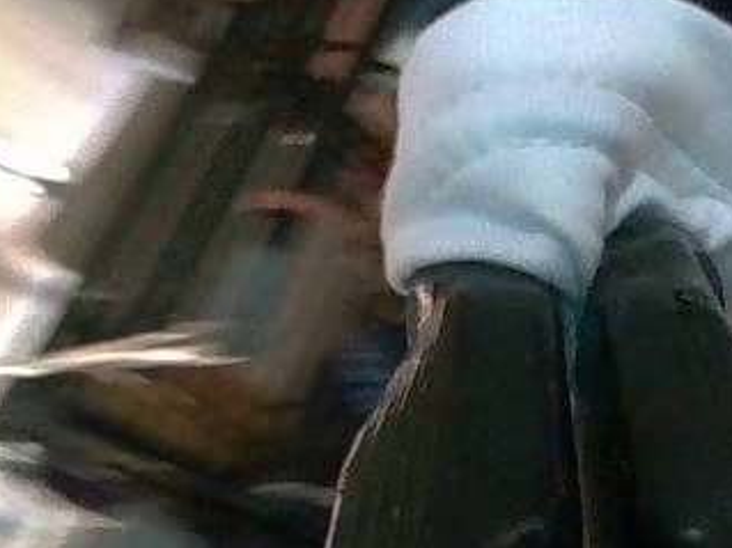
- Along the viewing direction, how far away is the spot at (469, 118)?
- 8.9 centimeters
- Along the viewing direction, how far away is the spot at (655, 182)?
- 9.4 centimeters
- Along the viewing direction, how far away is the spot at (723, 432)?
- 6.2 centimeters
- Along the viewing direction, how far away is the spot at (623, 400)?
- 6.7 centimeters
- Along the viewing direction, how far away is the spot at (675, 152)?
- 9.6 centimeters
